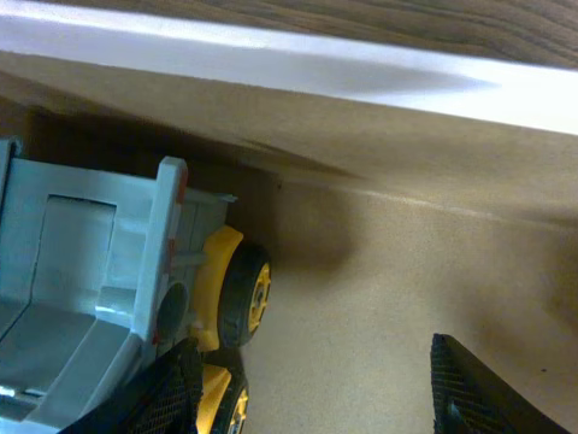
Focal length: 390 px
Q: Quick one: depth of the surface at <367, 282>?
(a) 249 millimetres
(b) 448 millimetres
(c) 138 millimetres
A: (c) 138 millimetres
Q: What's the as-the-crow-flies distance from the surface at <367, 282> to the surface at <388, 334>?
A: 19 millimetres
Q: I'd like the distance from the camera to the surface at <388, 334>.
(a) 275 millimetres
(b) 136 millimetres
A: (b) 136 millimetres
